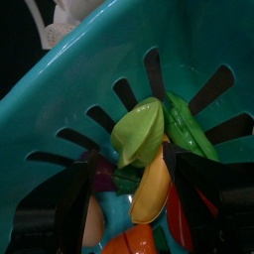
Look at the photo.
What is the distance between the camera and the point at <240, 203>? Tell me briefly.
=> The camera is 0.072 meters from the point at <240, 203>.
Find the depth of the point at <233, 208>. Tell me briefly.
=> The camera is 0.072 meters from the point at <233, 208>.
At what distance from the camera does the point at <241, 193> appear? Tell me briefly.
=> 0.072 meters from the camera.
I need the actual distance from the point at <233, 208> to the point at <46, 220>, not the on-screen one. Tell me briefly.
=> It's about 0.086 meters.
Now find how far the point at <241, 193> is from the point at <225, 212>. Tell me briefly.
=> About 0.010 meters.
